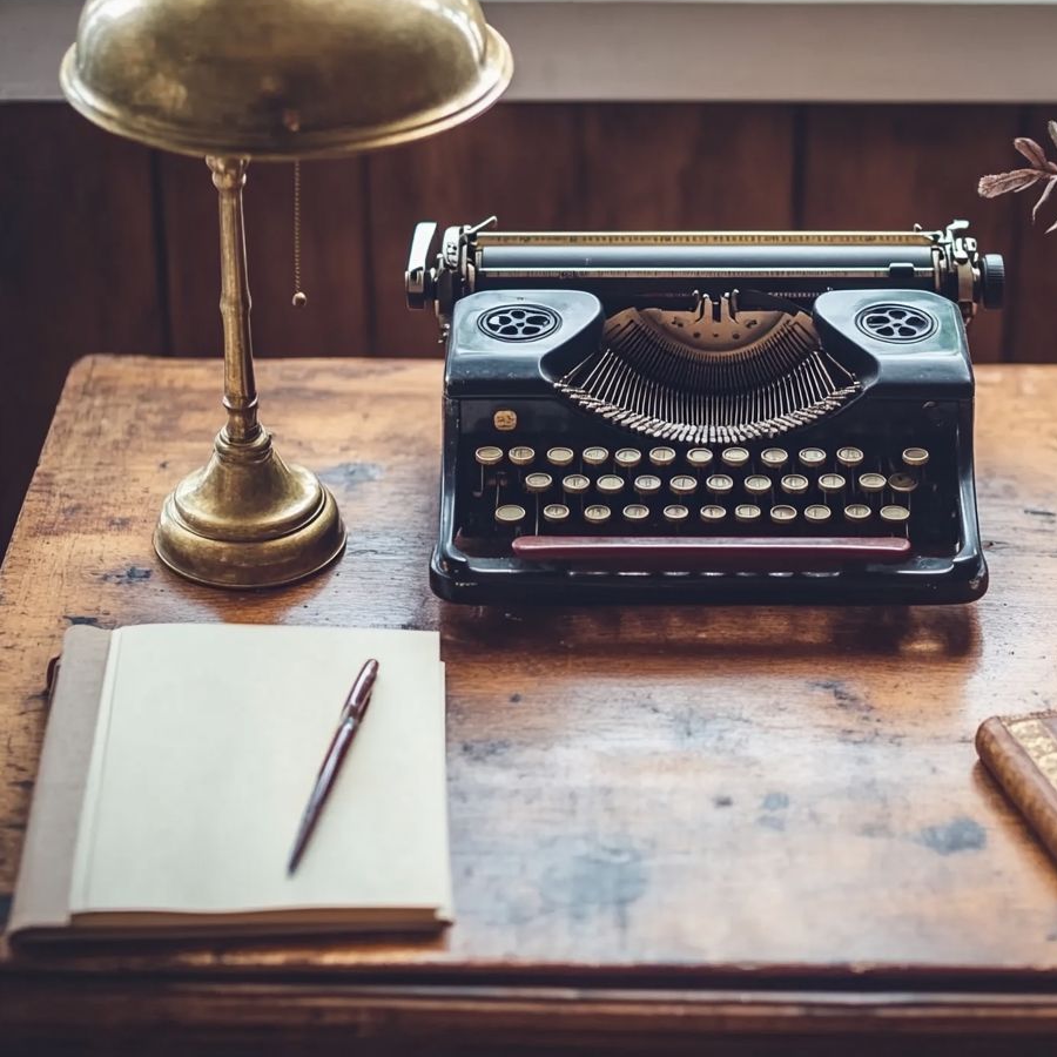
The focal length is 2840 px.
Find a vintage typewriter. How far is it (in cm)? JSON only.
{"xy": [706, 416], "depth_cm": 148.1}
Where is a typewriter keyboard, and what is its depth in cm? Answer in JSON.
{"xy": [711, 496], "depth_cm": 143.8}
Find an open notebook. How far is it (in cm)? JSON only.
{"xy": [235, 785], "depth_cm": 126.3}
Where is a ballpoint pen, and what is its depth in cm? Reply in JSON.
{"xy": [335, 758], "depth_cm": 127.6}
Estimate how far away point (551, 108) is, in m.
1.755
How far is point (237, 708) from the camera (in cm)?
130.9
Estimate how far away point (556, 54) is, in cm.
169.2
